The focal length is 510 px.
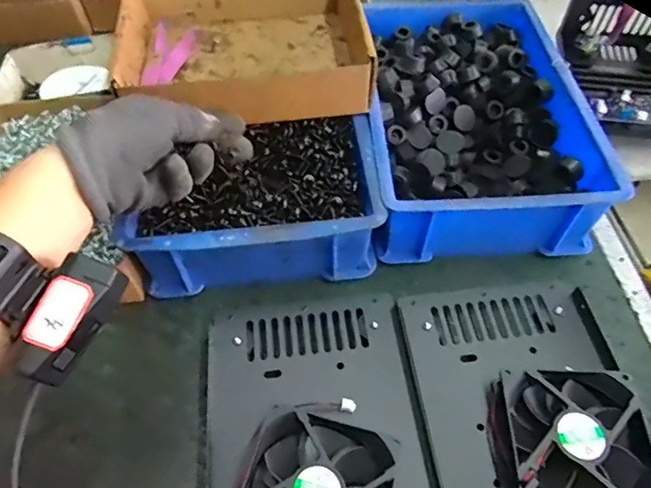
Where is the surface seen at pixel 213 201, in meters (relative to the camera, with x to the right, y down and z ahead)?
(-0.093, -0.035, 0.420)

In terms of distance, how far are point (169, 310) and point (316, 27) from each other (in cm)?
32.9

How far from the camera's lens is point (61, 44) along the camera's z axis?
1.944ft

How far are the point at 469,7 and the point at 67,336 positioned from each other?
54.0cm

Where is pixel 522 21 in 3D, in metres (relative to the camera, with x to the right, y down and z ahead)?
(0.220, -0.249, 0.561)

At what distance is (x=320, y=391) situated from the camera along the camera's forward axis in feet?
1.237

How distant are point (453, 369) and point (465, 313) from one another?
0.053 m

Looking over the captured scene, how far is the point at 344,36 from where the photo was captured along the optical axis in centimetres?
52.3

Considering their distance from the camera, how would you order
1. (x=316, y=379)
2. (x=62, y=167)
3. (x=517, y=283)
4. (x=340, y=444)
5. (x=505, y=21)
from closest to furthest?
1. (x=62, y=167)
2. (x=340, y=444)
3. (x=316, y=379)
4. (x=517, y=283)
5. (x=505, y=21)

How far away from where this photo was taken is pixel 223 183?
43.5cm

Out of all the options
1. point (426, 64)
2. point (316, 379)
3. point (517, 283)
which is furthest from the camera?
point (426, 64)

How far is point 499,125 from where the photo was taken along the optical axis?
506 mm

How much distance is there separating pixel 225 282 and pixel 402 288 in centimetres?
15.2

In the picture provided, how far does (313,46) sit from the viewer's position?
0.514 m

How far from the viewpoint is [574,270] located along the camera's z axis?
455 millimetres

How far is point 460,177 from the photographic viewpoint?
0.471 meters

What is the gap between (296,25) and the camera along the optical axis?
0.535 m

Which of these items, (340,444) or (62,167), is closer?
(62,167)

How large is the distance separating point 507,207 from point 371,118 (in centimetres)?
14.3

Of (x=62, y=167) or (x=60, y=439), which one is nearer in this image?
(x=62, y=167)

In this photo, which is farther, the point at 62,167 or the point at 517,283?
the point at 517,283

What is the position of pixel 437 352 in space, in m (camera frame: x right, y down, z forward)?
(0.087, 0.084, 0.392)

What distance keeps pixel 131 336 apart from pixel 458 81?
0.391m
